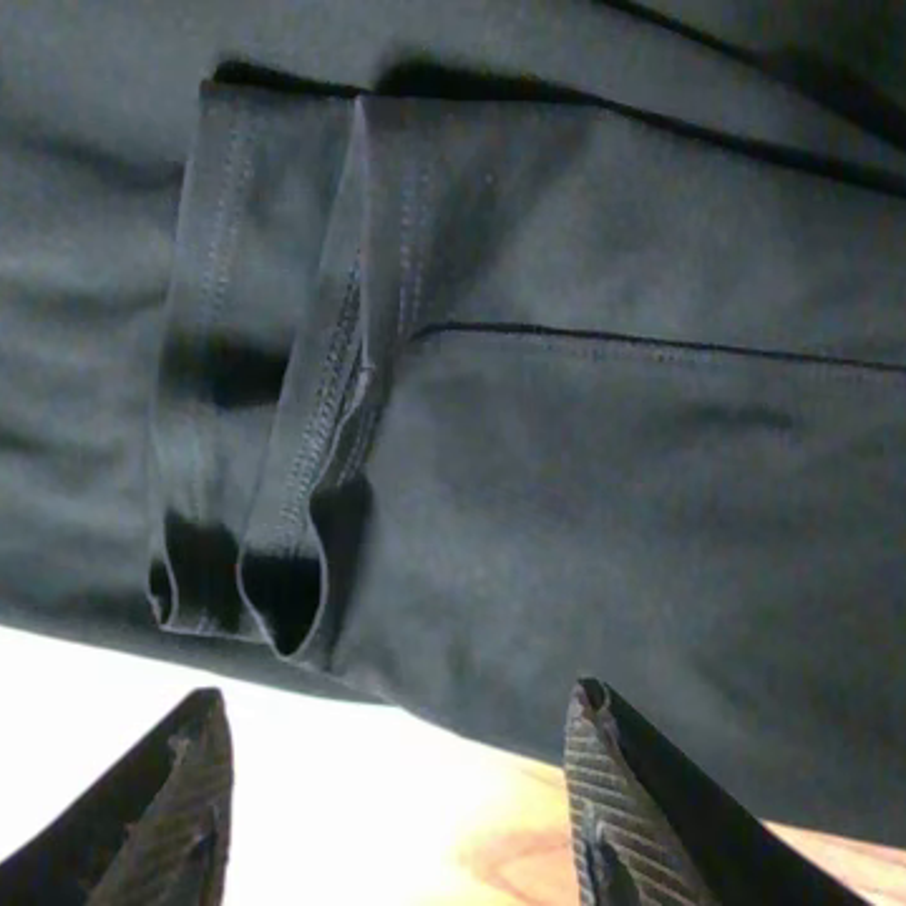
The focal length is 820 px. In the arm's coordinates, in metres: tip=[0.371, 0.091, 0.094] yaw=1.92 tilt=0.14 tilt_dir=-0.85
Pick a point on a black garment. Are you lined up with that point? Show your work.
Black garment: at (632, 381)
Where the gripper would land: (453, 391)
Error right in the image ≈ 0.040 m
Error up in the image ≈ 0.005 m
Image right, in the arm's axes = (cos(yaw), sin(yaw)) = (cos(1.92), sin(1.92)) = (-0.342, 0.940)
Image up, in the arm's axes = (-sin(yaw), cos(yaw)) = (-0.940, -0.342)
Move = error right · image right + error up · image up = 0.040 · (-0.342, 0.940) + 0.005 · (-0.940, -0.342) = (-0.018, 0.036) m
Target = tip + move = (0.371, 0.091) + (-0.018, 0.036) = (0.353, 0.127) m
Length of the move = √((-0.018)² + 0.036²) = 0.040 m
Lined up (within 0.02 m)? 0.040 ≥ 0.02, so no
